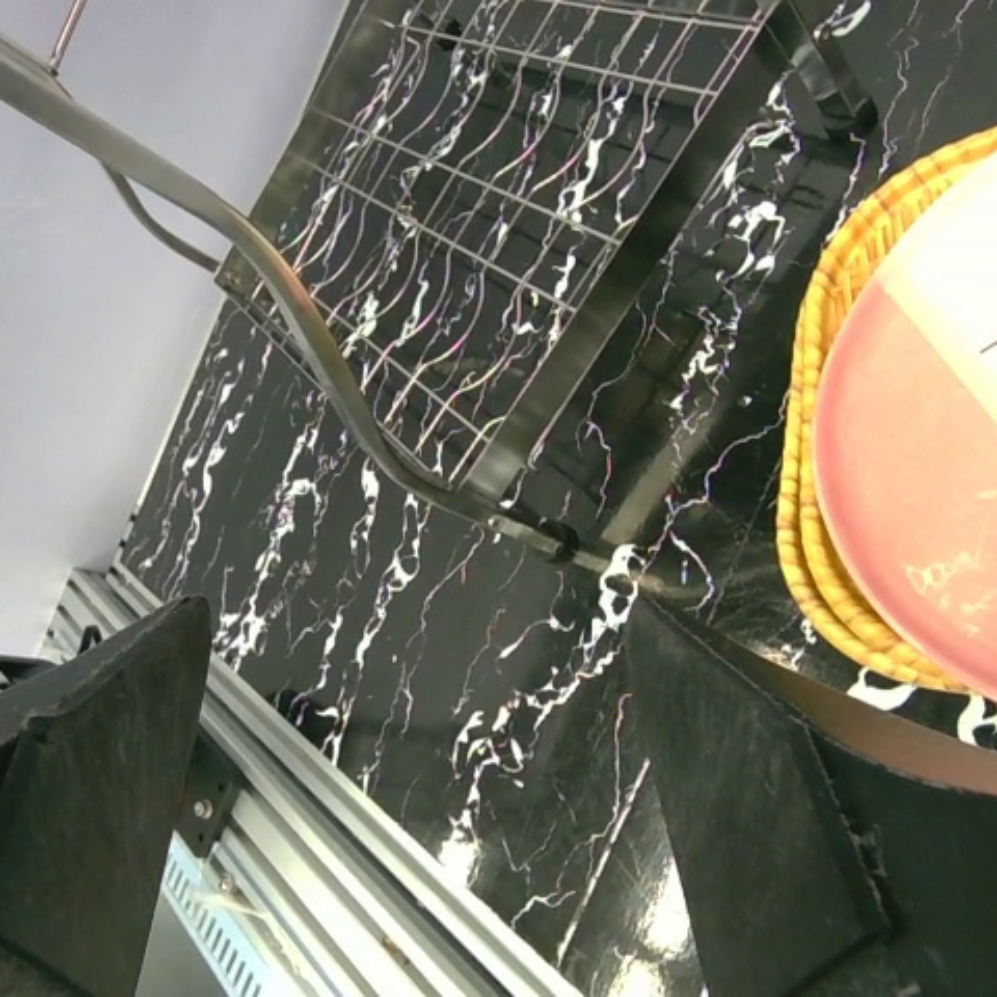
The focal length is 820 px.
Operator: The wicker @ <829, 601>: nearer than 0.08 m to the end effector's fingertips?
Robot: No
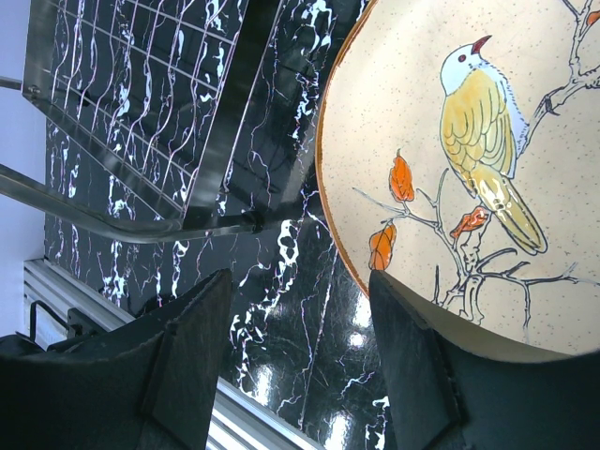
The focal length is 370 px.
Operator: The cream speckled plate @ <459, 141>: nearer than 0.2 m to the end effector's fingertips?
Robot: Yes
